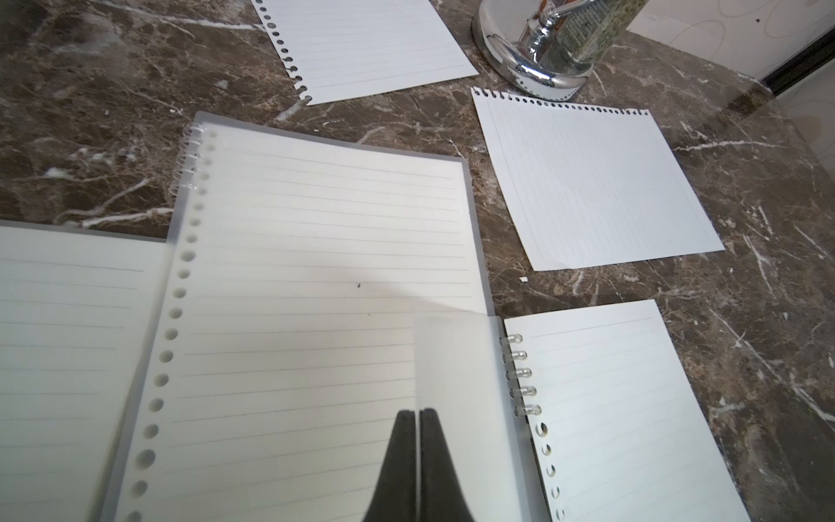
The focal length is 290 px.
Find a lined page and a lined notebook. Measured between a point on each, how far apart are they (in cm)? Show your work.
Lined page: pixel (363, 48), depth ≈ 26.2 cm
Lined notebook: pixel (627, 452), depth ≈ 18.6 cm
Difference across the image ≈ 34.4 cm
Depth difference = 26.2 − 18.6 = 7.6 cm
Distance = √(difference across the image² + depth difference²) = √(34.4² + 7.6²) = 35.2 cm
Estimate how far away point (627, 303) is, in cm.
23.4
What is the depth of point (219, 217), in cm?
16.6
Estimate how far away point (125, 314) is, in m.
0.139
